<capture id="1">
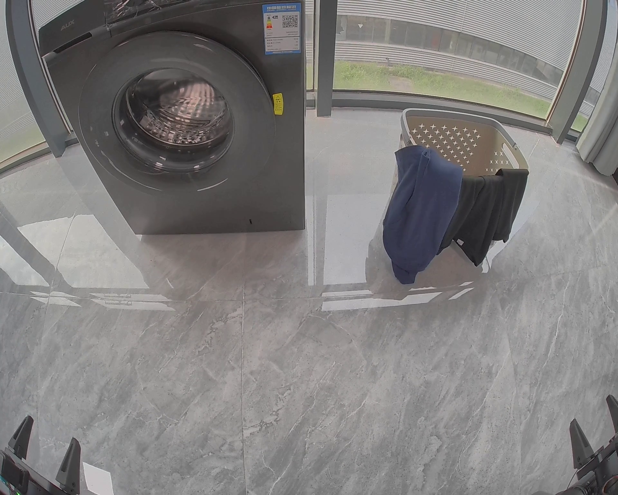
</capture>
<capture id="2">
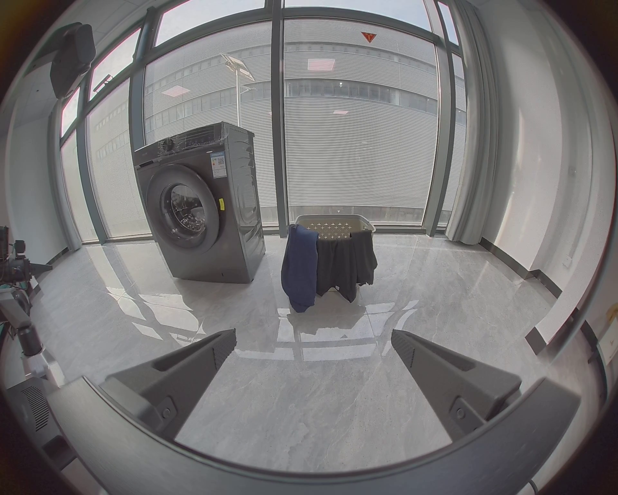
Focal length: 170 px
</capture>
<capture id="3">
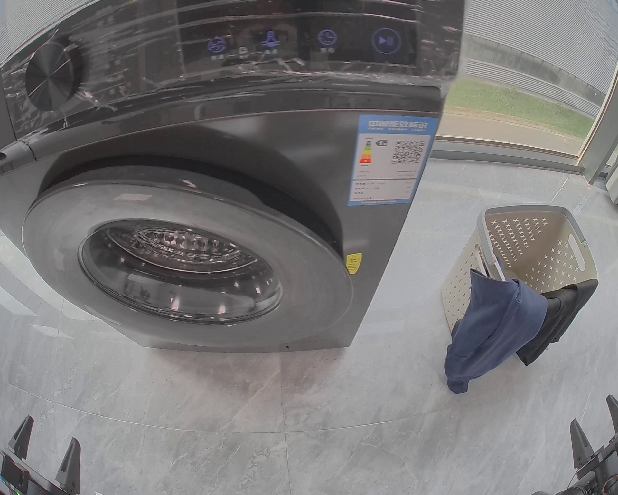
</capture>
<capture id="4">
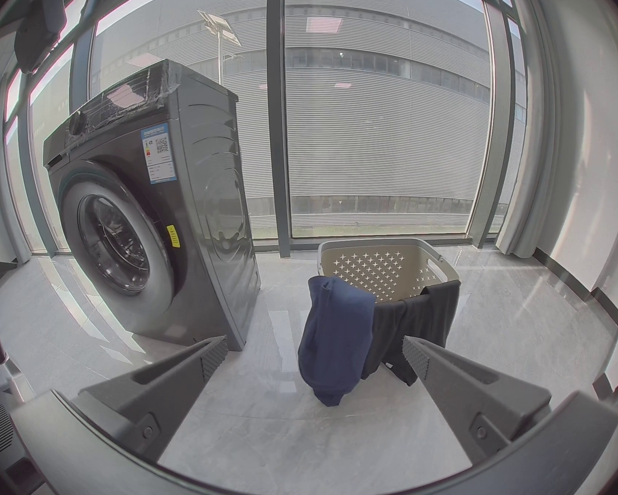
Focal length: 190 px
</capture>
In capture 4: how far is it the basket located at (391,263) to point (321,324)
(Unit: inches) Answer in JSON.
{"value_in": 15.5}

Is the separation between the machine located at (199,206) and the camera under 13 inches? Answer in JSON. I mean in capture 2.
{"value": false}

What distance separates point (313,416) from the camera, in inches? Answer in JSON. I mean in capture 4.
{"value_in": 17.5}

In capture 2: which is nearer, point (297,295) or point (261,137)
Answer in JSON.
{"value": "point (297,295)"}

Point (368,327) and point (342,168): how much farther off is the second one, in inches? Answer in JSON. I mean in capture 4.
{"value_in": 27.8}

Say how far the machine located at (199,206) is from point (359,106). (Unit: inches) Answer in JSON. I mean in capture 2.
{"value_in": 55.6}

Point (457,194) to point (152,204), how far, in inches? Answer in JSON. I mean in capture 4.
{"value_in": 66.3}

